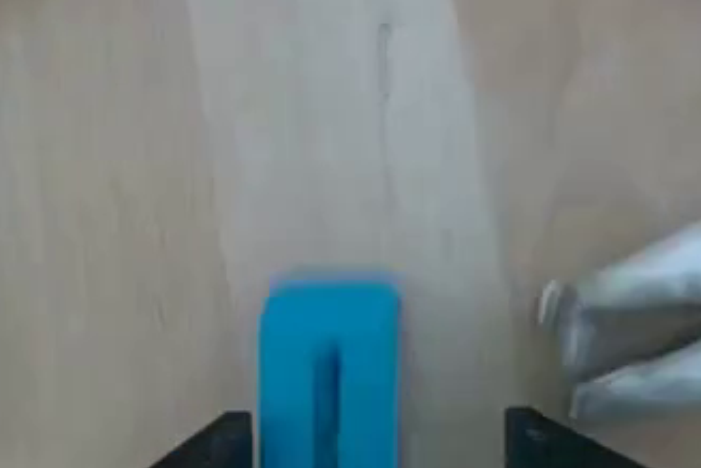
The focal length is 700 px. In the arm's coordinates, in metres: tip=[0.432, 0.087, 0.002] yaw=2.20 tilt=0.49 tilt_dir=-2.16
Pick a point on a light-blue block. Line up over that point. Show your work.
Light-blue block: at (330, 464)
Where the gripper would land: (373, 434)
Gap right in the image: about -0.008 m
Gap up in the image: about -0.006 m
Image right, in the arm's axes = (cos(yaw), sin(yaw)) = (cos(2.20), sin(2.20)) = (-0.589, 0.808)
Image up, in the arm's axes = (-sin(yaw), cos(yaw)) = (-0.808, -0.589)
Move = gap right * image right + gap up * image up = -0.008 * (-0.589, 0.808) + (-0.006) * (-0.808, -0.589) = (0.010, -0.003) m
Target = tip + move = (0.432, 0.087) + (0.010, -0.003) = (0.442, 0.084) m
Distance to move = sqrt(0.010^2 + (-0.003)^2) = 0.010 m
Lined up before the move (within 0.02 m)? 0.010 < 0.02, so yes
